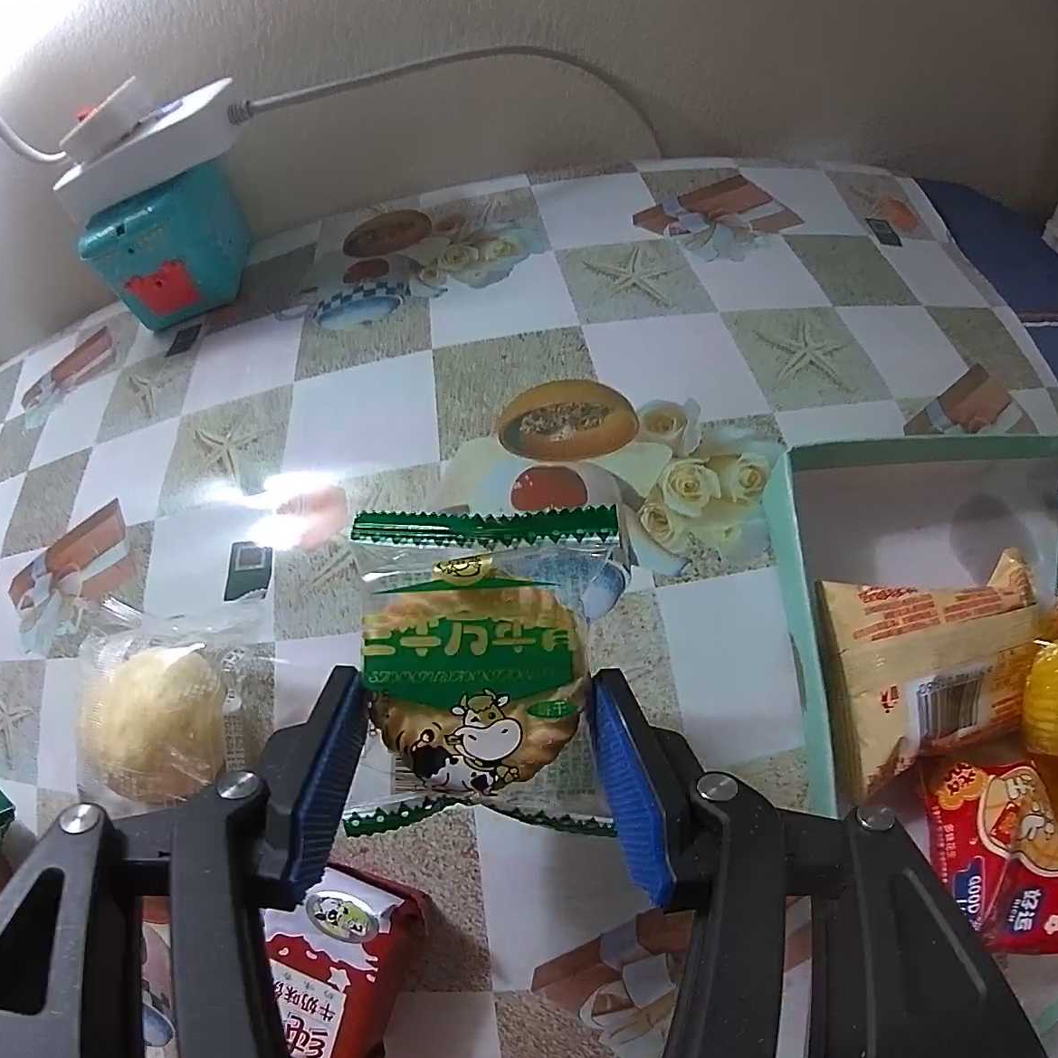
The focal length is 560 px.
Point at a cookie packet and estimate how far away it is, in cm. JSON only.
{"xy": [478, 612], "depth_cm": 11.6}
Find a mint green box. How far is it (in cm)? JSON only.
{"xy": [920, 509], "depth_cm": 16.4}
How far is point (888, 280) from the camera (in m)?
0.221
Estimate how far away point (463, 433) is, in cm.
21.7
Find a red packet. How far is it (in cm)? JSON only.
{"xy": [342, 950], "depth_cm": 11.7}
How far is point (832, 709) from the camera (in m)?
0.134
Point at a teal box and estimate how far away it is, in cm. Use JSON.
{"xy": [171, 248], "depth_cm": 24.3}
